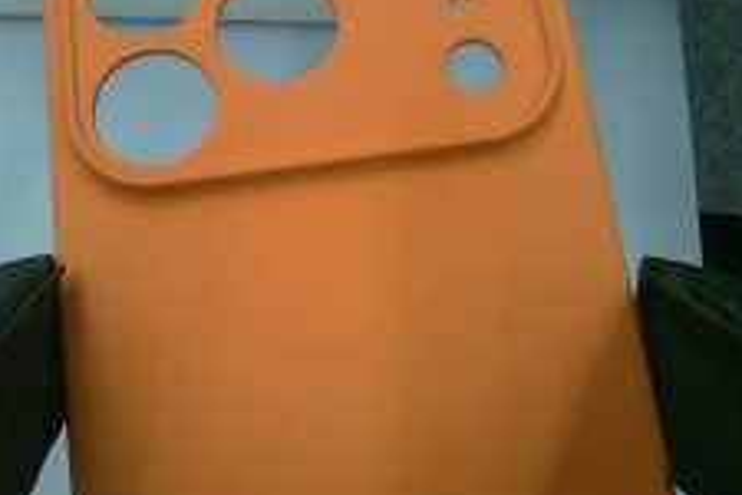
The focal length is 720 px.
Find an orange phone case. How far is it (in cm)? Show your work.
Pixel: (367, 447)
Endpoints: (63, 288), (622, 251)
Apparent size = √((622 - 63)² + (288 - 251)²) = 560 px
Real size ≈ 6.9 cm
Depth = focal length · real size / apparent size = 720 · 6.9 / 560 = 8.9 cm
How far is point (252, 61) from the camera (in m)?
0.28
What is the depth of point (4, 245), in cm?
24.9
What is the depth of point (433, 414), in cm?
8.3
